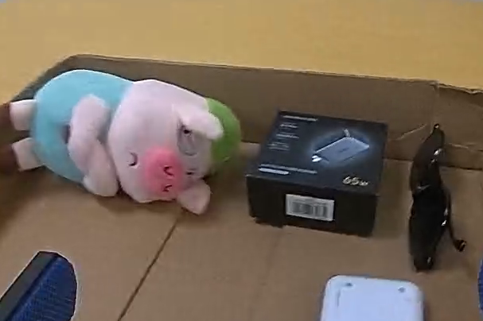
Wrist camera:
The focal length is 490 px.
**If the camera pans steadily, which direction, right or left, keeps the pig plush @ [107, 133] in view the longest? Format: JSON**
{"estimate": "left"}

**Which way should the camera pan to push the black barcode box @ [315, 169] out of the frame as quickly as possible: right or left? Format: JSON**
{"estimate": "left"}

